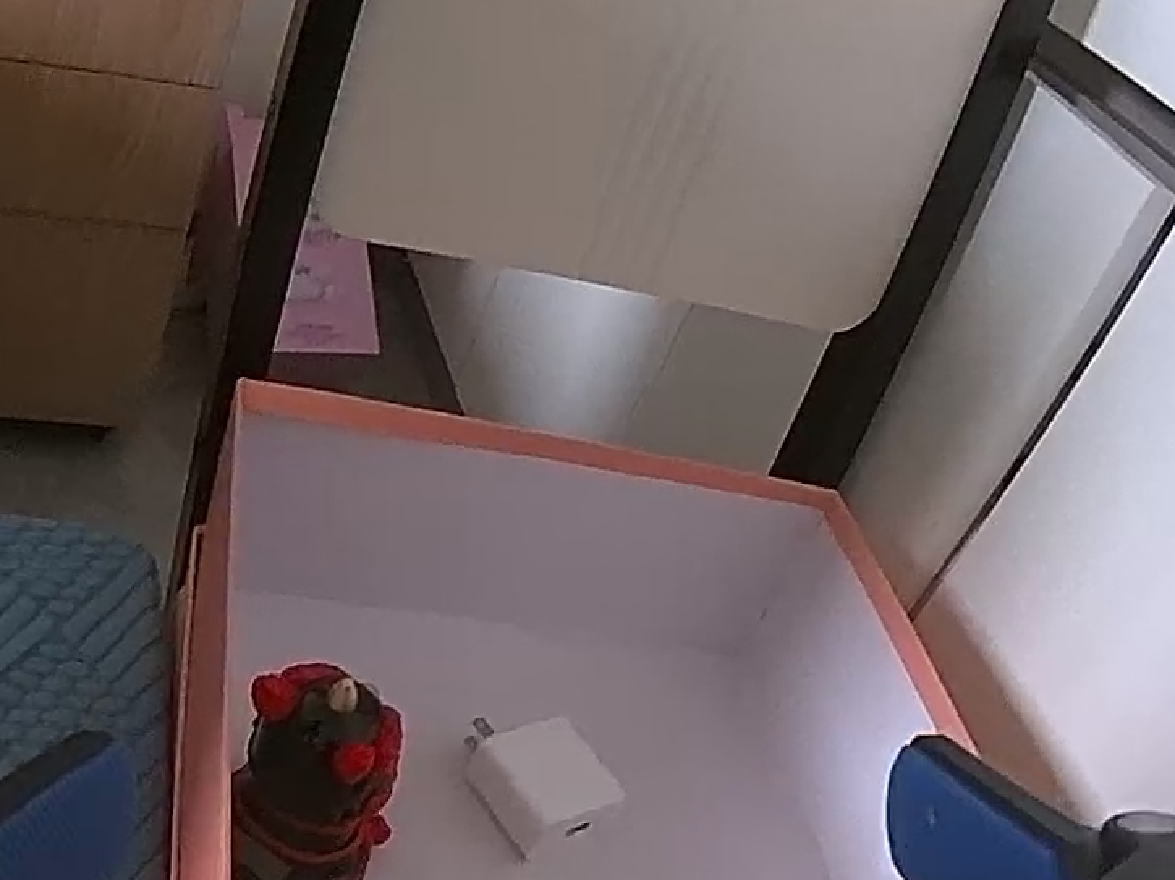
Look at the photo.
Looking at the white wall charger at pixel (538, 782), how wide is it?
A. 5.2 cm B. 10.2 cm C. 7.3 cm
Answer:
A. 5.2 cm
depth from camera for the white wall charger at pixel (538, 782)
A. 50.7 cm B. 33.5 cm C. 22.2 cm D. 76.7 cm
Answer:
A. 50.7 cm
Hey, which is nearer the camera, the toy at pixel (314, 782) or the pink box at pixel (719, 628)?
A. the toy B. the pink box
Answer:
A. the toy
